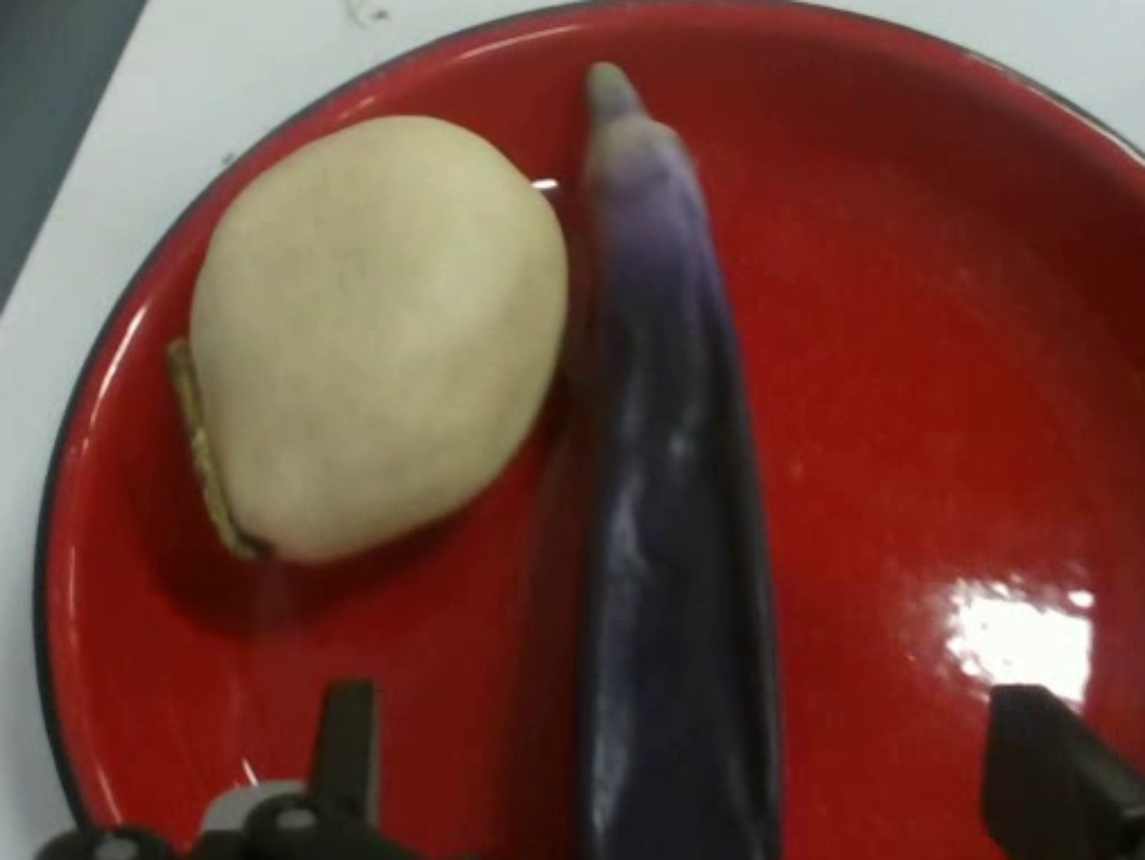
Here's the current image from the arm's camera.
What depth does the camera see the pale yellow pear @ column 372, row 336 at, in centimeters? 24.9
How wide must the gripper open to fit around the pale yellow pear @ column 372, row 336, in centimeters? 8.2
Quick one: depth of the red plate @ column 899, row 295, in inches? 12.0
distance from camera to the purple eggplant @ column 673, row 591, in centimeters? 24.8
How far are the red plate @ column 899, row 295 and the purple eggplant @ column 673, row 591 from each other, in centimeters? 10.2
